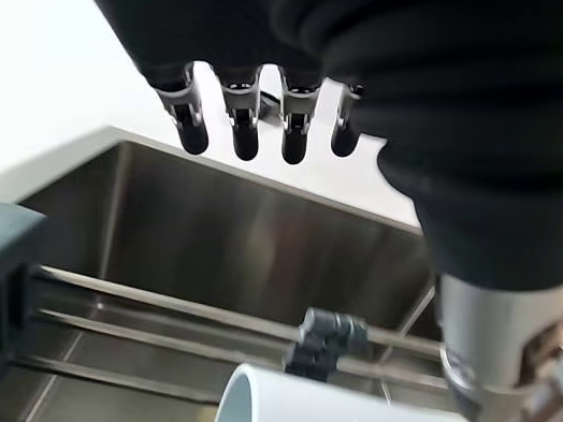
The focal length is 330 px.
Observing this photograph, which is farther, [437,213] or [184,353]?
[184,353]

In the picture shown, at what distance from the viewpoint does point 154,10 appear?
7.4 cm

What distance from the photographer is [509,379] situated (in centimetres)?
7.2

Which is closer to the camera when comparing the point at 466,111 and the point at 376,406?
the point at 466,111

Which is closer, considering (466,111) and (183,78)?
(466,111)

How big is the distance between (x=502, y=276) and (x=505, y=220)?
0.043 feet

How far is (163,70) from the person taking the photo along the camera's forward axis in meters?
0.107

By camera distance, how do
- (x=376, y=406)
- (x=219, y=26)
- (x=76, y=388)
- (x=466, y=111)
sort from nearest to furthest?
(x=466, y=111), (x=219, y=26), (x=376, y=406), (x=76, y=388)

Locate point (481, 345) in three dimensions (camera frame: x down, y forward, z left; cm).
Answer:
(2.9, 7.1, -4.4)

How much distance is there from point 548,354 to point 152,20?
11.4cm

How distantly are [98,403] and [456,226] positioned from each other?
171 millimetres

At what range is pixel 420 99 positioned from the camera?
0.055 metres

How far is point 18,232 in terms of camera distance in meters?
0.147

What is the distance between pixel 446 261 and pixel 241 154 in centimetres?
15.9

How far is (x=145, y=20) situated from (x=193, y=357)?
0.584 feet

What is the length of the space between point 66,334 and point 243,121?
5.55 inches

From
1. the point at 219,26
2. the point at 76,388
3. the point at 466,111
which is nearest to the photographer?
the point at 466,111

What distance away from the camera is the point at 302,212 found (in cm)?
41.1

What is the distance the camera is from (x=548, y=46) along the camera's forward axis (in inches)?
1.70

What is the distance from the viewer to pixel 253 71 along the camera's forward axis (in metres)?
0.146

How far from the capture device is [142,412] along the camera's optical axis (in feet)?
0.523

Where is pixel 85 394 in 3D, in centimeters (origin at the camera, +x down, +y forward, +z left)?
(8.3, 15.7, 8.9)

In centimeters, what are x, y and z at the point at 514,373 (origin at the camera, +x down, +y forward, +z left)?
(3.6, 7.2, -5.1)
